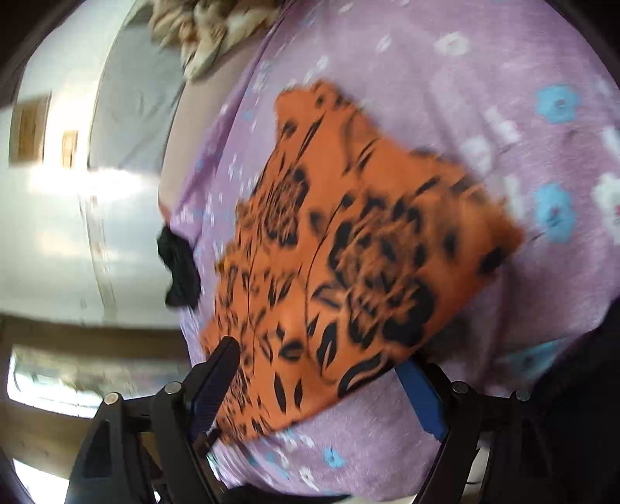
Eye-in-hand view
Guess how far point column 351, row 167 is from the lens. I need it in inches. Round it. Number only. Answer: 5
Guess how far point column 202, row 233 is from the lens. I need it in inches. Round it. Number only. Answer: 25
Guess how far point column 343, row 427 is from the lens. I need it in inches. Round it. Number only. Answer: 6
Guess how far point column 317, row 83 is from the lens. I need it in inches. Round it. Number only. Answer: 7
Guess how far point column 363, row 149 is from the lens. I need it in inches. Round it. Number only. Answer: 5
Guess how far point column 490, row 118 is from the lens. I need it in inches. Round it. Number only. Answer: 3
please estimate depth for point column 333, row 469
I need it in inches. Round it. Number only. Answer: 6
